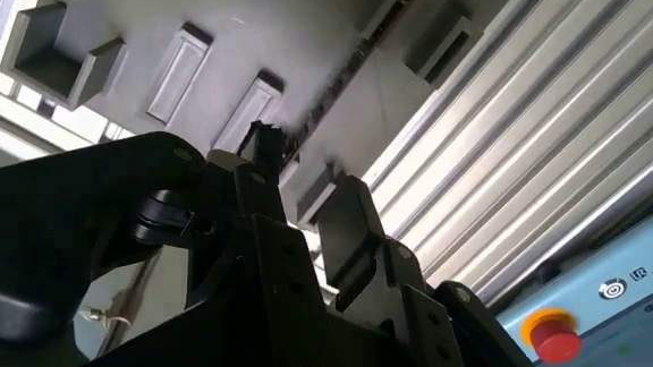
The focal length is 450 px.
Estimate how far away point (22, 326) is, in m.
0.063
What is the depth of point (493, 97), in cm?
26.6
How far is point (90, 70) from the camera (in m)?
0.217
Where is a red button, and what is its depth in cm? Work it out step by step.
Pixel: (556, 341)
Opposite edges: (539, 355), (571, 328)
Size in the image = √((571 − 539)² + (355 − 328)²) = 42 px
Real size ≈ 2.8 cm
Distance from the camera = focal length × real size ÷ size in the image = 450 × 2.8 ÷ 42 = 30.0 cm
